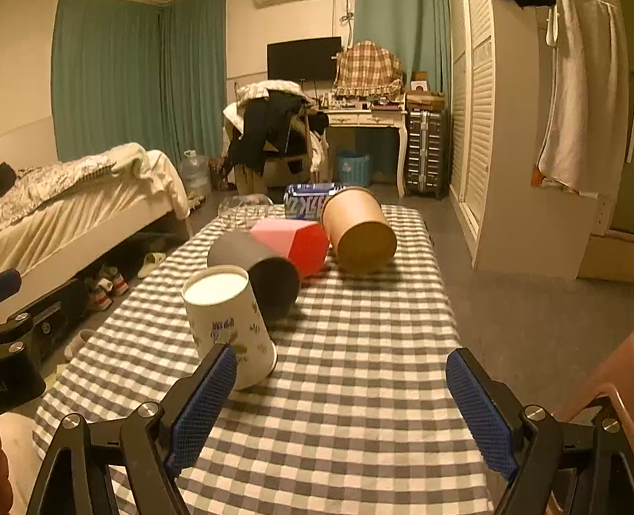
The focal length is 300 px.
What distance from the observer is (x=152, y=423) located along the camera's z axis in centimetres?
6.3

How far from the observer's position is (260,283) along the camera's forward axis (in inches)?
12.08

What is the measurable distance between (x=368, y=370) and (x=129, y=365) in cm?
22.6

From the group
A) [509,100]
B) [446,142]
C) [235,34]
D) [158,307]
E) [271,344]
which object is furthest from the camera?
[235,34]

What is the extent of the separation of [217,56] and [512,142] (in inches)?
122.34

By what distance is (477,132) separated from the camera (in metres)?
1.50

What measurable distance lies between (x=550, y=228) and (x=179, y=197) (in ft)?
6.38

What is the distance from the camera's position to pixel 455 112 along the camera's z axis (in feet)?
6.75

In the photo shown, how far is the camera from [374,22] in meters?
2.09

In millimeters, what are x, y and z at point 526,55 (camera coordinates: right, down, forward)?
(820, -841, 791)

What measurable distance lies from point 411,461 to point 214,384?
144 mm

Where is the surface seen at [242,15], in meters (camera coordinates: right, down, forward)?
(-0.850, -2.542, 2.351)

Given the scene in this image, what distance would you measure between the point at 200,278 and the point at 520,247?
4.607 ft

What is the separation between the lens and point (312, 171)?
1975mm

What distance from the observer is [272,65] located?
2.50 m

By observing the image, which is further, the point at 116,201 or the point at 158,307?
the point at 116,201

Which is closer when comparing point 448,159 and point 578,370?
point 578,370

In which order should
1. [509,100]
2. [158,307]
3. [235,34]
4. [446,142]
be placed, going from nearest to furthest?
[158,307] → [509,100] → [446,142] → [235,34]

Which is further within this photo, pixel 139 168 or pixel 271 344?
pixel 139 168

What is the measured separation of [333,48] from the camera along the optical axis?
227.7cm

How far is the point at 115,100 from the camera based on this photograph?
2338mm

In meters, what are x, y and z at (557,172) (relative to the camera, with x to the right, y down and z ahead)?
(1.007, -0.374, 0.944)

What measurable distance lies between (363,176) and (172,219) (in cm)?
162.1
